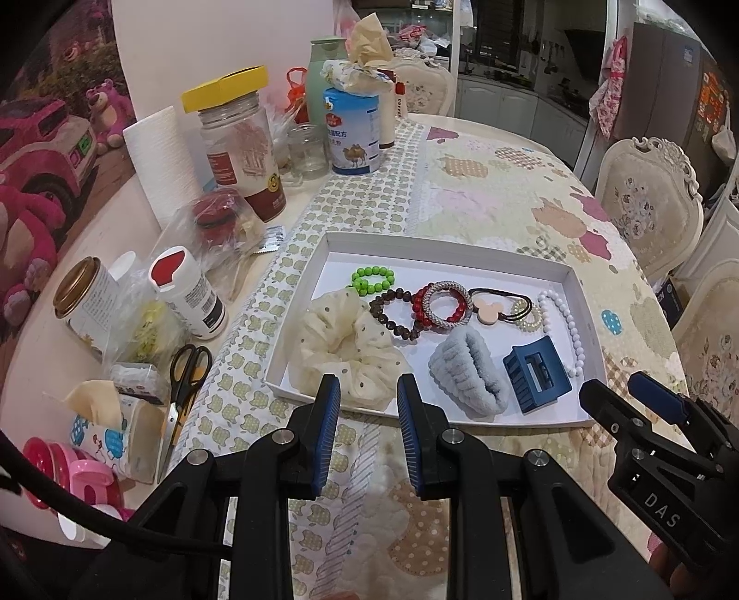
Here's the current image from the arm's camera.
- Measured from the camera, is the surface at (392, 79) farther than the surface at (514, 129)? Yes or no?
- no
- Measured from the camera, is the grey fluffy scrunchie @ (471, 374) farther than the blue tin @ (354, 134)? Yes or no?
- no
- Measured from the camera, is the white tray @ (567, 288) farther than the cream scrunchie @ (344, 351)? Yes or no?
- yes
- Measured from the camera, is the pink mouse-shaped charm @ (490, 312) farther than the surface at (427, 180)? Yes or no?
- no
- Measured from the camera, is the paper roll @ (162, 166) farther than the yellow-lidded jar @ (240, 143)? Yes or no?
- no
